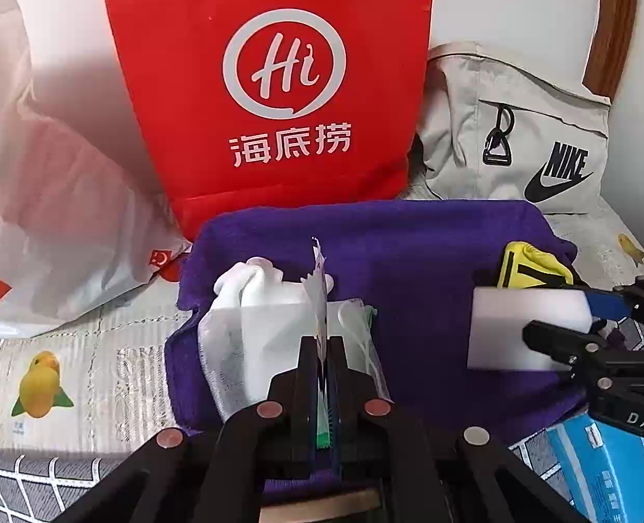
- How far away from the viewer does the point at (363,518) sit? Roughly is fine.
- 108 mm
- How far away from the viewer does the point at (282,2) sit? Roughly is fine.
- 152 mm
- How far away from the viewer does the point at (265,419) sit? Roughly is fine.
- 74 mm
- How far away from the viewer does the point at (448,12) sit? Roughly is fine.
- 280 mm
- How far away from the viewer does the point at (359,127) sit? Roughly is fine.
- 239 mm
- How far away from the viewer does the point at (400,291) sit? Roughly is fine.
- 256 mm
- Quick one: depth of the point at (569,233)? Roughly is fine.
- 317 mm
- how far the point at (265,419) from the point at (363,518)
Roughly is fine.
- 88 mm
